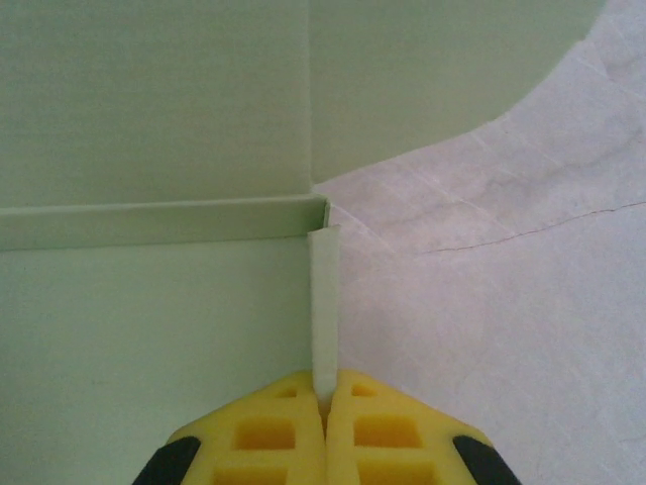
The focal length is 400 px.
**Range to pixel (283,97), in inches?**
4.7 inches

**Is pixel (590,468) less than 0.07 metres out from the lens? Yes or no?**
no

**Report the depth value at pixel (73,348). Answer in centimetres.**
11.3 centimetres

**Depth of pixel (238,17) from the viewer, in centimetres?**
11.5 centimetres

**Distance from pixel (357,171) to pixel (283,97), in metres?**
0.032 metres

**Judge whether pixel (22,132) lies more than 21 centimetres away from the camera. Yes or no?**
no

